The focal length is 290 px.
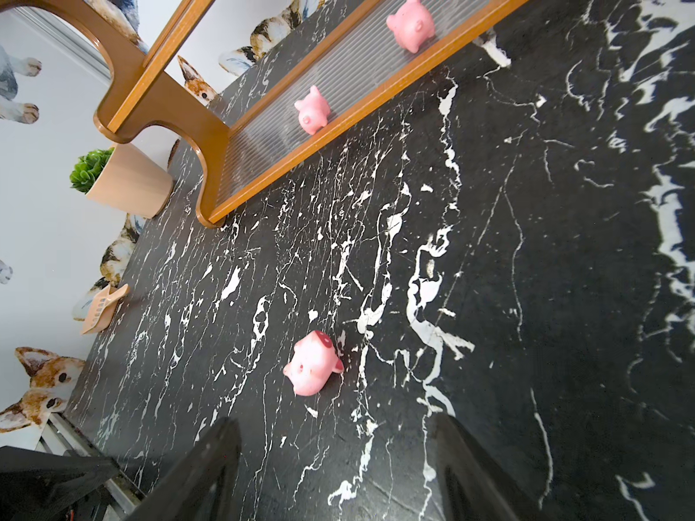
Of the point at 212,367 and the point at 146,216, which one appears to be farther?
the point at 146,216

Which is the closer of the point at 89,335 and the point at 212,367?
the point at 212,367

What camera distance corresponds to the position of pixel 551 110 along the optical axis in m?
0.20

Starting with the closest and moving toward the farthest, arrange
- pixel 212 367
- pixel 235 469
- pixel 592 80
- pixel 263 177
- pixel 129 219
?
pixel 235 469 < pixel 592 80 < pixel 212 367 < pixel 263 177 < pixel 129 219

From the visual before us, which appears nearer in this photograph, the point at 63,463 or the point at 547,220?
the point at 547,220

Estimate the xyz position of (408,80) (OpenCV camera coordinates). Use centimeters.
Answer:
(5.3, -15.0, 26.4)

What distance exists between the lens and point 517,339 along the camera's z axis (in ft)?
0.52

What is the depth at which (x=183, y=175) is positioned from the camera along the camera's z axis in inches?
24.72

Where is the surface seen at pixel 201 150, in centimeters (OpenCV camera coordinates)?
(-21.6, -15.2, 42.4)

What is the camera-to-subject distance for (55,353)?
0.58 metres

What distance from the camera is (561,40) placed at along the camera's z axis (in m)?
0.21

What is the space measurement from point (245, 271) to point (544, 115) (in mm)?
308

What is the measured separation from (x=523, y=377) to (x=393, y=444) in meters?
0.08

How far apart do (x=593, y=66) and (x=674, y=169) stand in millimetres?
84

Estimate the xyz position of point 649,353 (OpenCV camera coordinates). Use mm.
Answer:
(129, 37, 130)

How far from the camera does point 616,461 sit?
12.3cm

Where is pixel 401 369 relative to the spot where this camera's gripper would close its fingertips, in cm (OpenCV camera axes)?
(3.8, 1.4, 9.5)

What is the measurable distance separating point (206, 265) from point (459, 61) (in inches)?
14.68

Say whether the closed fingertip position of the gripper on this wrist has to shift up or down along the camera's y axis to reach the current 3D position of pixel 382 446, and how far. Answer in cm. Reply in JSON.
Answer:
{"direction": "down", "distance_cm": 5.5}

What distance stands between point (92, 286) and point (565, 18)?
883 mm

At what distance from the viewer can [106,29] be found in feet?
1.15

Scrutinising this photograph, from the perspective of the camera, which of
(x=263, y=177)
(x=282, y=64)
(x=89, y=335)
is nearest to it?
(x=263, y=177)

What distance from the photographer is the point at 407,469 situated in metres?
0.17

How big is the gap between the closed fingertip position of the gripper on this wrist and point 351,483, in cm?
11.7

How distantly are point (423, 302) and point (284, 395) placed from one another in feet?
0.45

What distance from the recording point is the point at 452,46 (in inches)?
9.52

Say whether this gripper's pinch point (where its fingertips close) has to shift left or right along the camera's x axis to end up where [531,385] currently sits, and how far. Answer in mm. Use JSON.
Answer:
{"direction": "right", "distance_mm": 94}
